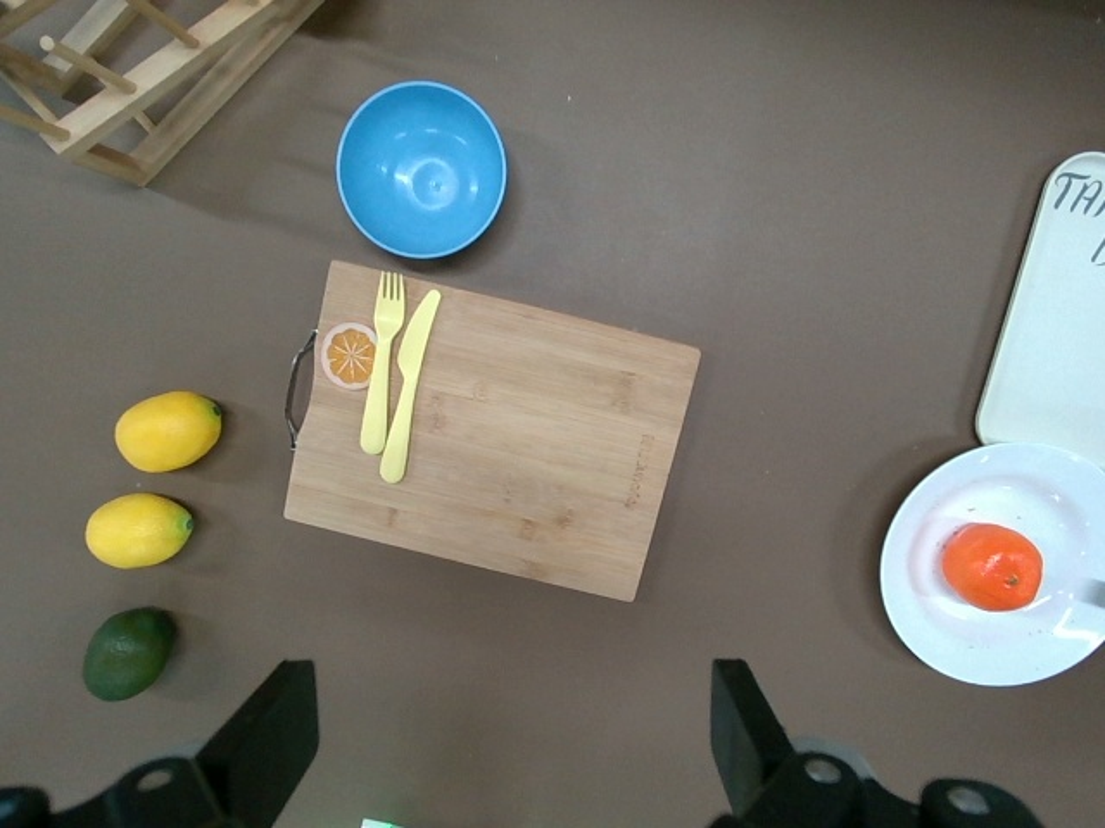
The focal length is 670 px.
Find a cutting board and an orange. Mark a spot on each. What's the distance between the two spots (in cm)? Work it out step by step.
Cutting board: pixel (549, 413), depth ≈ 58.3 cm
Orange: pixel (991, 564), depth ≈ 56.4 cm
Difference in the image plane ≈ 39.8 cm
Depth difference = 58.3 - 56.4 = 1.9 cm
Distance = √(difference in the image plane² + depth difference²) = √(39.8² + 1.9²) = 39.8 cm
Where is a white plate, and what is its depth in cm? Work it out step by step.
Position in the image: (1038, 490)
Edge pixels: (992, 445), (992, 685)
Size in the image = 685 - 445 = 240 px
Actual size ≈ 22.1 cm
Distance from the camera = focal length × actual size / size in the image = 670 × 22.1 / 240 = 61.7 cm
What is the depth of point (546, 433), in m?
0.586
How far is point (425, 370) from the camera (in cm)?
58.0
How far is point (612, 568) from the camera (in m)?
0.601
